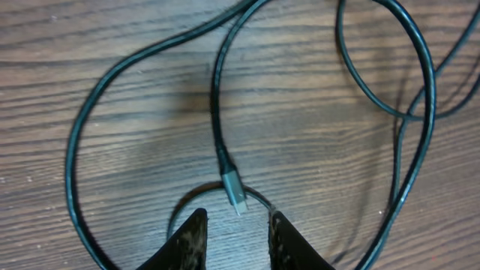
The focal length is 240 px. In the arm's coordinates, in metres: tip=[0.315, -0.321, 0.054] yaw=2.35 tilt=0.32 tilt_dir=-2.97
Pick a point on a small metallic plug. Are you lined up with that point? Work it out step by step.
Small metallic plug: at (230, 177)
Where the gripper would land: (222, 175)
Error right in the picture ≈ 0.004 m
Error up in the picture ≈ -0.001 m
Picture right, in the arm's axes = (cos(yaw), sin(yaw)) = (cos(2.35), sin(2.35)) = (-0.703, 0.711)
Picture up, in the arm's axes = (-sin(yaw), cos(yaw)) = (-0.711, -0.703)
Move = error right * picture right + error up * picture up = 0.004 * (-0.703, 0.711) + (-0.001) * (-0.711, -0.703) = (-0.002, 0.004) m
Goal = tip + move = (0.315, -0.321) + (-0.002, 0.004) = (0.313, -0.317) m
Distance to move = sqrt((-0.002)^2 + 0.004^2) = 0.004 m
Lined up (within 0.02 m)? 0.004 < 0.02, so yes
